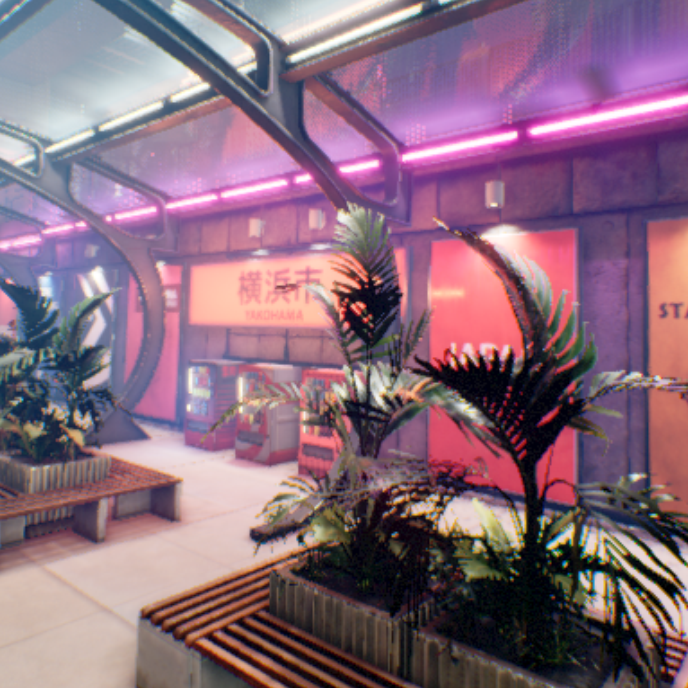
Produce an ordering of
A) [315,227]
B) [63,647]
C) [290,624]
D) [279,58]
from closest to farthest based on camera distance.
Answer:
[290,624] < [63,647] < [279,58] < [315,227]

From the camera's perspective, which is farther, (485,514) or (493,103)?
(493,103)

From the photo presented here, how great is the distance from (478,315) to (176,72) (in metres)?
20.3

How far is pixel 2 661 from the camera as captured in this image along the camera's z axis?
487 cm

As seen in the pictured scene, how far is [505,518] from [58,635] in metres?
6.54

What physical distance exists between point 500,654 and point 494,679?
0.28 m

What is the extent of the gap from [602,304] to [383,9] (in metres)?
5.50

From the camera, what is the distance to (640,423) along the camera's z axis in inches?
351

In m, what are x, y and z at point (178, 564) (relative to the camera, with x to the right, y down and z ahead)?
(-1.99, 2.60, 6.99)

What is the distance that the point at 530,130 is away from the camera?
28.5 feet

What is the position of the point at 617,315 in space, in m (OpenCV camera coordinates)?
(4.14, -0.49, 9.06)

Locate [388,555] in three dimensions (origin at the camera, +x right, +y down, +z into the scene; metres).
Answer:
(0.32, 1.58, 4.54)

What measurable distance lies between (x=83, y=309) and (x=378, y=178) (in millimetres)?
6201

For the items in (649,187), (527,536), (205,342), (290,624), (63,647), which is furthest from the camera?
(205,342)

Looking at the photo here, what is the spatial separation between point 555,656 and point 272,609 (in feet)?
6.88

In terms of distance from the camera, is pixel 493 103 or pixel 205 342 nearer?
pixel 493 103

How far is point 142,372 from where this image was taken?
46.8ft

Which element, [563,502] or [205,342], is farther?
[205,342]

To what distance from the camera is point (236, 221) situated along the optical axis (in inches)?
566

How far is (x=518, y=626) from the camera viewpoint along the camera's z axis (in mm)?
3871

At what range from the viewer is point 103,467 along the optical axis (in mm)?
8298

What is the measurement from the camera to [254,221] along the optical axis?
13.4 metres

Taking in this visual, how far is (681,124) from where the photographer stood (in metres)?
8.28
